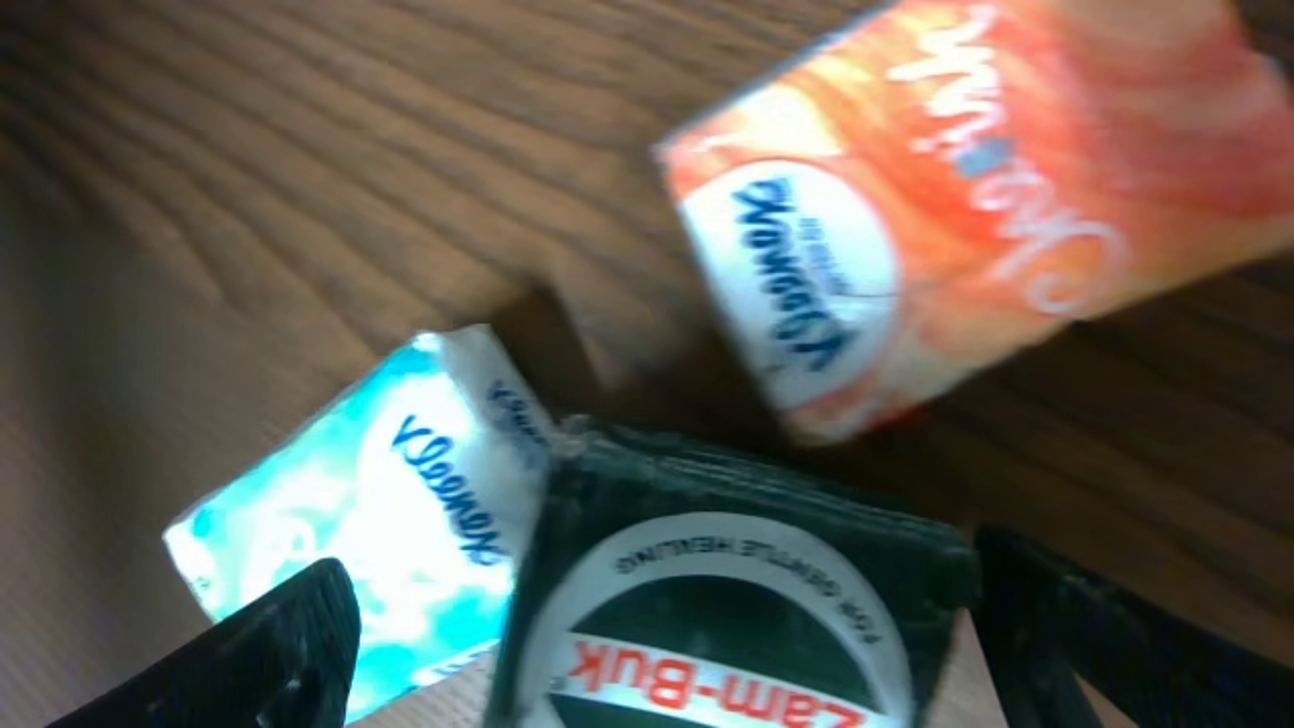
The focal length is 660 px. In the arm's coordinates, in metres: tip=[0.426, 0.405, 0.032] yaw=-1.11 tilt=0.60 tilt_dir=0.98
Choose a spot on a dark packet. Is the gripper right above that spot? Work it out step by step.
Dark packet: at (738, 599)
Where the gripper would land: (639, 602)
Gap right in the picture ≈ 0.015 m
Gap up in the picture ≈ 0.004 m
Picture right, in the arm's axes = (cos(yaw), sin(yaw)) = (cos(-1.11), sin(-1.11)) = (0.445, -0.896)
Picture up, in the arm's axes = (-sin(yaw), cos(yaw)) = (0.896, 0.445)
Move = gap right · picture right + gap up · picture up = 0.015 · (0.445, -0.896) + 0.004 · (0.896, 0.445) = (0.010, -0.012) m
New position = tip + move = (0.426, 0.405) + (0.010, -0.012) = (0.436, 0.393) m
Distance to move = √(0.010² + (-0.012)²) = 0.016 m
Lined up (within 0.02 m)? 0.016 < 0.02, so yes
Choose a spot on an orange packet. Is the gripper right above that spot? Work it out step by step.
Orange packet: at (1007, 162)
Where the gripper would land: (639, 602)
Gap right in the picture ≈ 0.049 m
Gap up in the picture ≈ 0.059 m
Picture right, in the arm's axes = (cos(yaw), sin(yaw)) = (cos(-1.11), sin(-1.11)) = (0.445, -0.896)
Picture up, in the arm's axes = (-sin(yaw), cos(yaw)) = (0.896, 0.445)
Move = gap right · picture right + gap up · picture up = 0.049 · (0.445, -0.896) + 0.059 · (0.896, 0.445) = (0.075, -0.018) m
New position = tip + move = (0.426, 0.405) + (0.075, -0.018) = (0.501, 0.387) m
Distance to move = √(0.075² + (-0.018)²) = 0.077 m
Lined up (within 0.02 m)? 0.077 ≥ 0.02, so no
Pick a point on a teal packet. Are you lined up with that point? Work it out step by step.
Teal packet: at (397, 488)
Where the gripper would land: (639, 602)
Gap right in the picture ≈ -0.046 m
Gap up in the picture ≈ 0.014 m
Picture right, in the arm's axes = (cos(yaw), sin(yaw)) = (cos(-1.11), sin(-1.11)) = (0.445, -0.896)
Picture up, in the arm's axes = (-sin(yaw), cos(yaw)) = (0.896, 0.445)
Move = gap right · picture right + gap up · picture up = -0.046 · (0.445, -0.896) + 0.014 · (0.896, 0.445) = (-0.008, 0.047) m
New position = tip + move = (0.426, 0.405) + (-0.008, 0.047) = (0.418, 0.452) m
Distance to move = √((-0.008)² + 0.047²) = 0.048 m
Lined up (within 0.02 m)? 0.048 ≥ 0.02, so no
